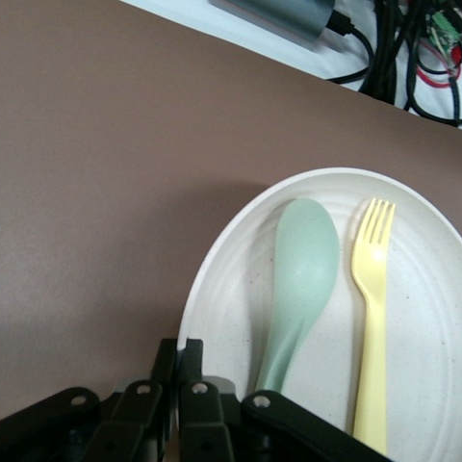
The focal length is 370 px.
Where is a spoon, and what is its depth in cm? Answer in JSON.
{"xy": [307, 254], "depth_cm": 18.9}
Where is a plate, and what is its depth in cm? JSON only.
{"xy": [448, 414], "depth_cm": 20.7}
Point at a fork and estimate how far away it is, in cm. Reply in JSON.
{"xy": [369, 262], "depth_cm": 21.0}
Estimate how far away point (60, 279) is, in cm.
21.7
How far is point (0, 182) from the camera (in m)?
0.220
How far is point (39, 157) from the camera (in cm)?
22.7
